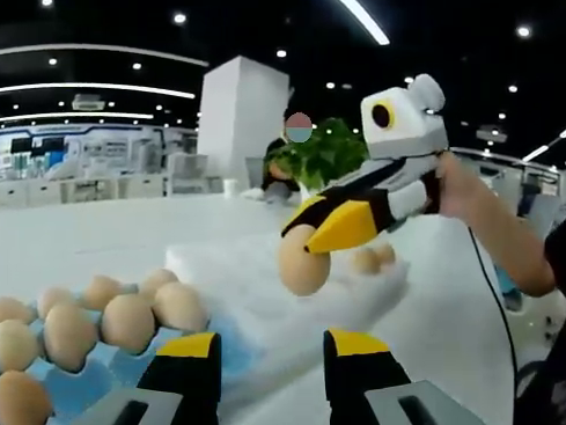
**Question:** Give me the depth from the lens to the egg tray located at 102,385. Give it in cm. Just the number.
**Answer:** 8.5

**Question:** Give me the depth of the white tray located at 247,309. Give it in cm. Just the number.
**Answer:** 19.8

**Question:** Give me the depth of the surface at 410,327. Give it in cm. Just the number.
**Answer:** 22.7

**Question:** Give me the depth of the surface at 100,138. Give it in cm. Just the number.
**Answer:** 502.8

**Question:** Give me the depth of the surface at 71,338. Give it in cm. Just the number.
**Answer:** 9.2

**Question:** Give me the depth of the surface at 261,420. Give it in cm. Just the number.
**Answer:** 11.6

